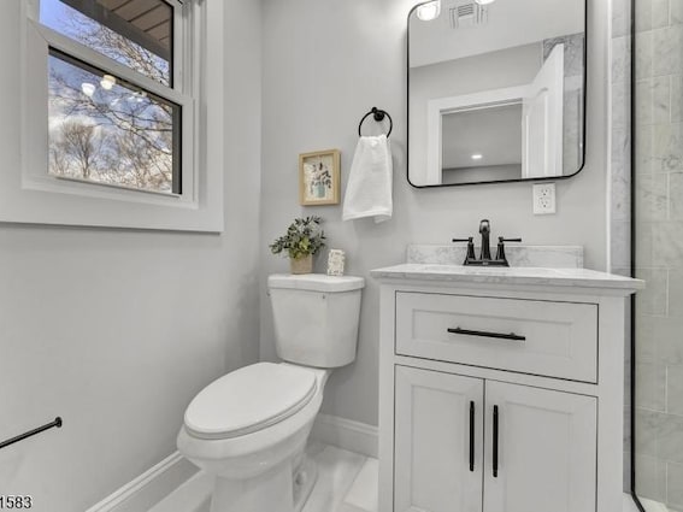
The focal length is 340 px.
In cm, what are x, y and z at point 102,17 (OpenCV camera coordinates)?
(-84, -84, 125)

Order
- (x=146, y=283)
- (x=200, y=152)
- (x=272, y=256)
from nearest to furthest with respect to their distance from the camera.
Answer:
(x=146, y=283) → (x=200, y=152) → (x=272, y=256)

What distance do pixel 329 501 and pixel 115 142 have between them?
5.16 ft

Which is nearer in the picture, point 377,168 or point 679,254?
point 679,254

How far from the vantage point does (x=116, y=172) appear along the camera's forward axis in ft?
4.21

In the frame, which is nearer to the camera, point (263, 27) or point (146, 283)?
point (146, 283)

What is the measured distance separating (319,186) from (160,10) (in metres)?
0.97

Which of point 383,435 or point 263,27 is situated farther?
point 263,27

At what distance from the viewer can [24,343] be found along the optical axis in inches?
39.8

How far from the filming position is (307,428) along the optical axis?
1140 millimetres

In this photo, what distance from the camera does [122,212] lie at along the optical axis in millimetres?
1220

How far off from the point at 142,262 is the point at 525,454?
1418 millimetres

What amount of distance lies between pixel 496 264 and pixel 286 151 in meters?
1.20

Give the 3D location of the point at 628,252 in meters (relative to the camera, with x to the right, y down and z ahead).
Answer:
(1.06, -0.01, 1.23)

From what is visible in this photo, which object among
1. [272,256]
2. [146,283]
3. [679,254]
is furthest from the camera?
[272,256]

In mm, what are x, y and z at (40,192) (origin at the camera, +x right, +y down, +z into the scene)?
(-855, -182, 1010)

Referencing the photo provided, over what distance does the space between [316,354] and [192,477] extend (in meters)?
0.73

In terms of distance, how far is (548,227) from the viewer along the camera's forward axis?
1324 mm

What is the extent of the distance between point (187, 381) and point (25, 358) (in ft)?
1.94

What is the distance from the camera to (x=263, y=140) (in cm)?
192

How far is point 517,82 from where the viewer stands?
4.45ft

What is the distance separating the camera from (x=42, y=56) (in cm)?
105

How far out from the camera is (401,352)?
1.11 metres
